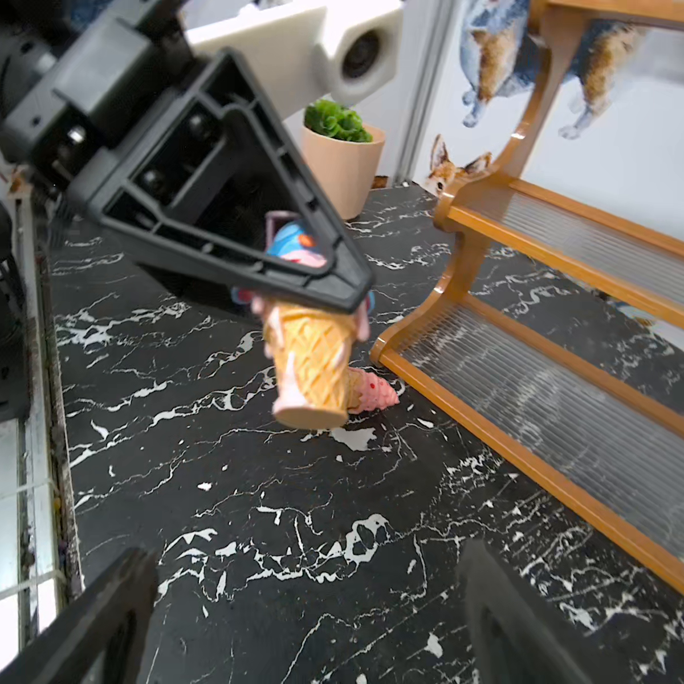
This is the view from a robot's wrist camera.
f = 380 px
By how much, and which way, is the shelves at (x=549, y=476) off to the side of the gripper in mm? Return JSON. Count right as positive.

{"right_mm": 192}

In gripper-forward terms, how far away is the shelves at (x=549, y=476) from the tips in mm? Return JSON.

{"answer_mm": 173}

Going 20 millimetres along the direction the fingers point: short of the ice-cream cone at (x=311, y=367) still? Return JSON.

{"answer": true}

Follow the gripper's pointing line: does it get within 10 millimetres of the ice-cream cone at (x=311, y=367)? Return JSON.

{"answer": false}

